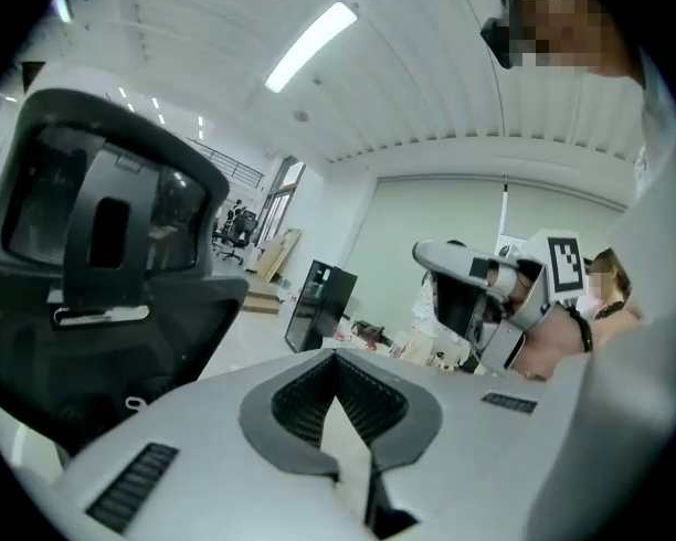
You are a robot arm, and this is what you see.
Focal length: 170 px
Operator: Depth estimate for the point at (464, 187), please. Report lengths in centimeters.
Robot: Approx. 153.2 cm
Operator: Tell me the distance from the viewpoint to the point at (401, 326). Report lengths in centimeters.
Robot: Approx. 175.7 cm
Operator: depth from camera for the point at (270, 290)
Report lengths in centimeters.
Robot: Approx. 283.9 cm
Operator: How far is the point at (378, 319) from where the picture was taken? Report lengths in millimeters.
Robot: Approx. 1958 mm
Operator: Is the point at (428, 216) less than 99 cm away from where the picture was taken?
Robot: No
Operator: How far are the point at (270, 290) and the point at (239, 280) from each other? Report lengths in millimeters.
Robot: Approx. 2770 mm
